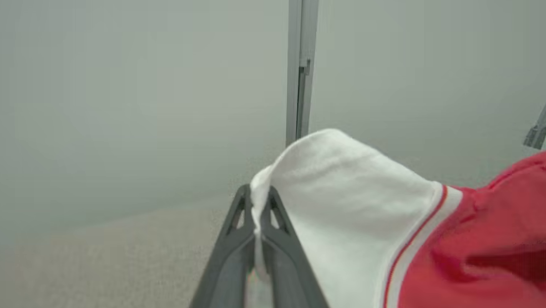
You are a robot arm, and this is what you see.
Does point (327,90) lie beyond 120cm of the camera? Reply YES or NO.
NO
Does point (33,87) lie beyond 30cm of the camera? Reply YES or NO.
YES
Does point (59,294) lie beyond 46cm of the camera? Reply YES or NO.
NO
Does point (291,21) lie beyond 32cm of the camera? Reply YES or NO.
YES
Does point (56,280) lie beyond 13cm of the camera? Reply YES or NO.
YES
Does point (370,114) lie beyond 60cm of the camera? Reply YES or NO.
YES
